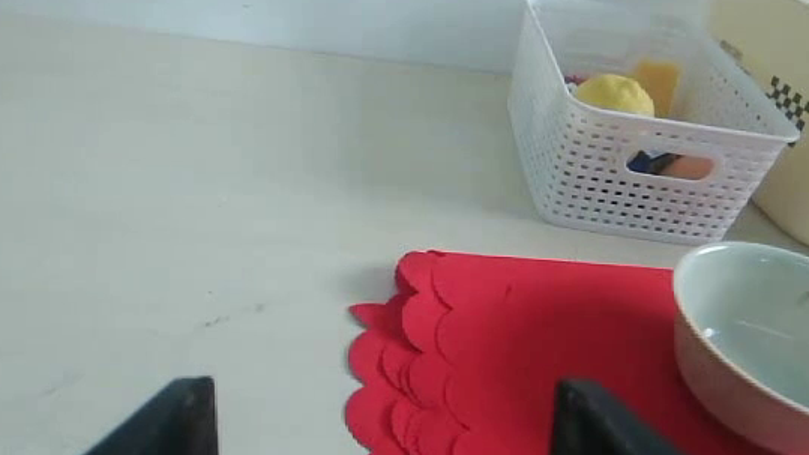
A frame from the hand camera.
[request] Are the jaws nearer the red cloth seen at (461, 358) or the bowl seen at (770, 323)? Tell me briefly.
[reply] My pick is the red cloth.
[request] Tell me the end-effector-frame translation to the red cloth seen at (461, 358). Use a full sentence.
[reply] It's 3.7 cm to the right, 11.6 cm down and 22.3 cm forward in the gripper's frame.
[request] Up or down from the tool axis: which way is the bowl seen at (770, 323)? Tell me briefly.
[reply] Move the gripper down.
